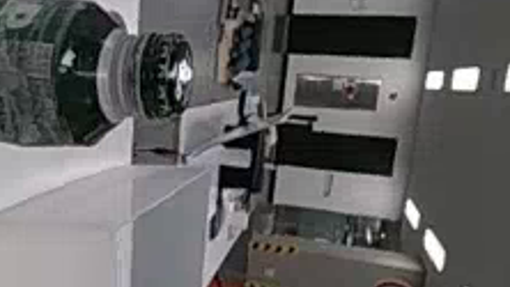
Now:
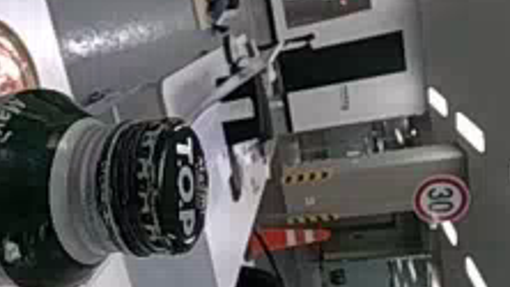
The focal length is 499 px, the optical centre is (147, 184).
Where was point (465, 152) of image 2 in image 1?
[425, 268]
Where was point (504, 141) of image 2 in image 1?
[461, 265]
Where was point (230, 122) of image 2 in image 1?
[227, 167]
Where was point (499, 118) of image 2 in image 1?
[463, 243]
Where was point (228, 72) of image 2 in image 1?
[237, 122]
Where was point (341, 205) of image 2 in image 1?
[297, 283]
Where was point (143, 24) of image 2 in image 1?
hidden
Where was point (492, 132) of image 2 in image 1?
[453, 254]
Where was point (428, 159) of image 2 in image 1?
[390, 264]
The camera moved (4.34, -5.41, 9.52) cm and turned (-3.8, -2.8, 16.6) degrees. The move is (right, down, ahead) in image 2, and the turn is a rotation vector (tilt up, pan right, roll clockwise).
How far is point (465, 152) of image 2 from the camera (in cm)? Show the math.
Match in image 1: (425, 268)
Lens distortion: small
Without the rotation = (425, 268) rotated by (3.8, 2.8, -16.6) degrees = (465, 148)
Shift in y = 148 - 152 = -4 px, too small to triangulate
Depth by eye ≈ 705.6 cm
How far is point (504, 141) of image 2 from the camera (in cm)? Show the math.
Match in image 1: (461, 265)
Lens distortion: small
Without the rotation = (461, 265) rotated by (3.8, 2.8, -16.6) degrees = (501, 135)
Shift in y = 135 - 141 = -6 px, too small to triangulate
Depth by eye ≈ 535.9 cm
